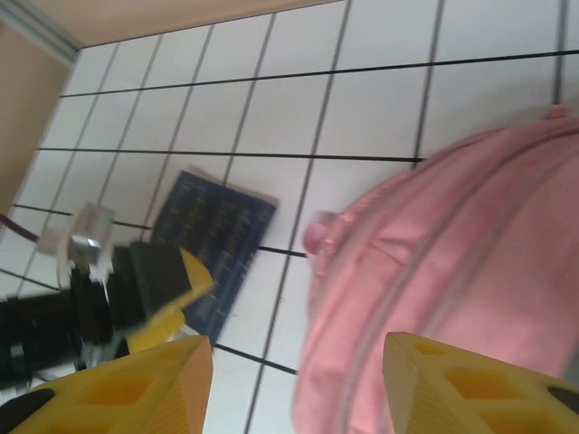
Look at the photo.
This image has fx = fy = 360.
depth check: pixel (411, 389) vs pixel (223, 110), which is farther Pixel (223, 110) sits farther back.
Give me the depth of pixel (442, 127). It's about 12.3 inches away.
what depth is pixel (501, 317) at The camera is 6.3 inches from pixel (501, 317).
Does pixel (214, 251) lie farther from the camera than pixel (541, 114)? yes
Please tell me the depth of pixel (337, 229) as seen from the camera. 10.3 inches, roughly.
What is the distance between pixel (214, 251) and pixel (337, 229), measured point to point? Looks like 5.9 inches.
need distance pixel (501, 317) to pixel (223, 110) They're about 14.5 inches apart.
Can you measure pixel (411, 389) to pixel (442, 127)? Just about 11.4 inches.
